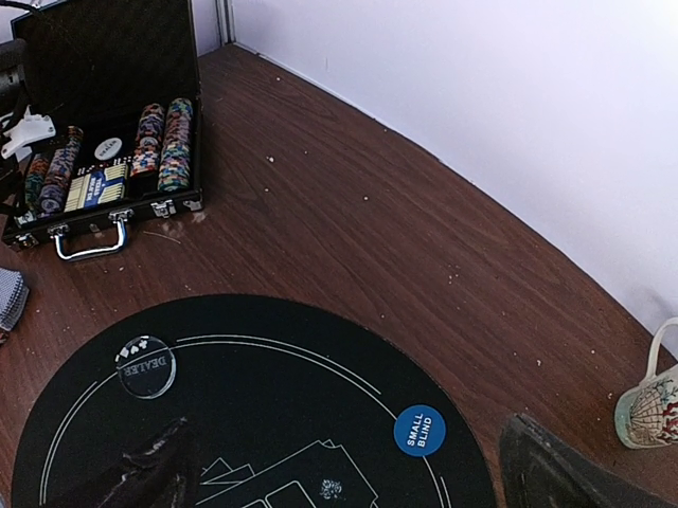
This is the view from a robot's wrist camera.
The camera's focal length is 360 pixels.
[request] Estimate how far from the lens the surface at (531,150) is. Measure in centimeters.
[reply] 39.1 cm
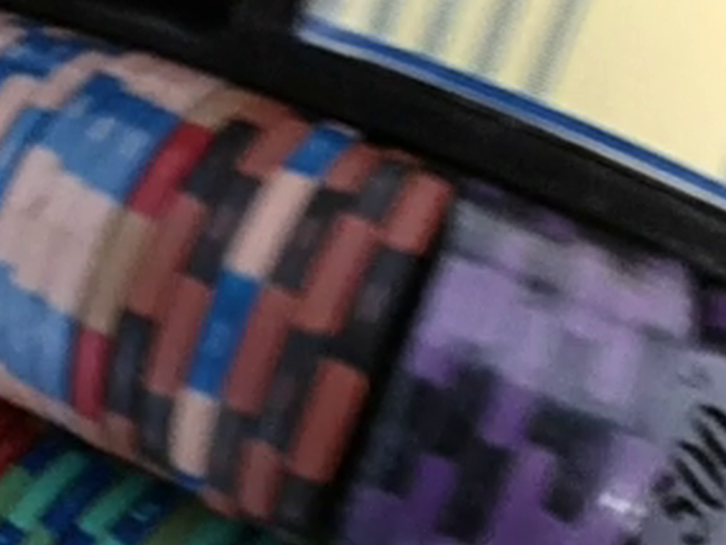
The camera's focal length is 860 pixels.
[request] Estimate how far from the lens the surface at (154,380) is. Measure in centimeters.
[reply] 7.0 cm
